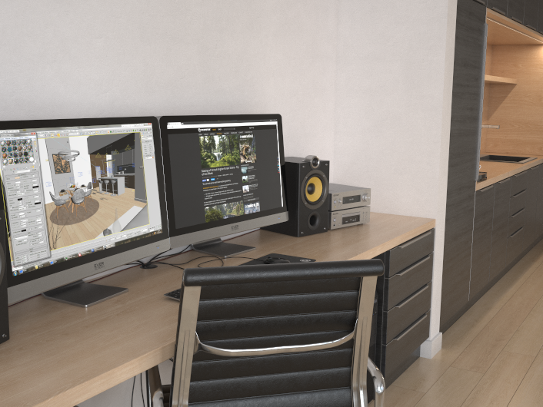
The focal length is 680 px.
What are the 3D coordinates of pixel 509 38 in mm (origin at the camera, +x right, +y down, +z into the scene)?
(1992, -1388, 5615)

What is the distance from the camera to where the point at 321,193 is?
304cm

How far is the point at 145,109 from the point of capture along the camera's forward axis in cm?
242

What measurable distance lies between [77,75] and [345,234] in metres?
1.41

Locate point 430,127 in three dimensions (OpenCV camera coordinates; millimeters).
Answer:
(806, -384, 3425)

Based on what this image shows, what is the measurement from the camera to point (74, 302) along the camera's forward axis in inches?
78.7

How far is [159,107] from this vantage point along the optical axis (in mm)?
2484

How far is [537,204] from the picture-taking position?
5.97m

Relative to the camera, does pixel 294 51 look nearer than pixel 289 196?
No

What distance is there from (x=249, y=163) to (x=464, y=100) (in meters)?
1.55

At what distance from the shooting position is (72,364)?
1573 millimetres

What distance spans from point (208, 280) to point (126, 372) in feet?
1.05

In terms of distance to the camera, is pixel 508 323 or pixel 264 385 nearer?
pixel 264 385

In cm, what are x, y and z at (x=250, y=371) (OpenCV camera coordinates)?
(-5, 41, 166)

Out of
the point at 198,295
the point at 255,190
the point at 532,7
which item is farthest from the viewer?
the point at 532,7

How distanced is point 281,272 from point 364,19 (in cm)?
237

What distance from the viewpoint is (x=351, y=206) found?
10.5ft

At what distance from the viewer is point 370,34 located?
3.53 meters

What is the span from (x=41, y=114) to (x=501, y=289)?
377 centimetres

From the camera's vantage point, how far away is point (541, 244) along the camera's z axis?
21.0ft

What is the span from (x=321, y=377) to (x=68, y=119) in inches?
39.5

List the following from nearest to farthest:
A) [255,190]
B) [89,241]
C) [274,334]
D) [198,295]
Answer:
[198,295]
[274,334]
[89,241]
[255,190]

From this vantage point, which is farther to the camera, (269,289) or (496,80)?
(496,80)
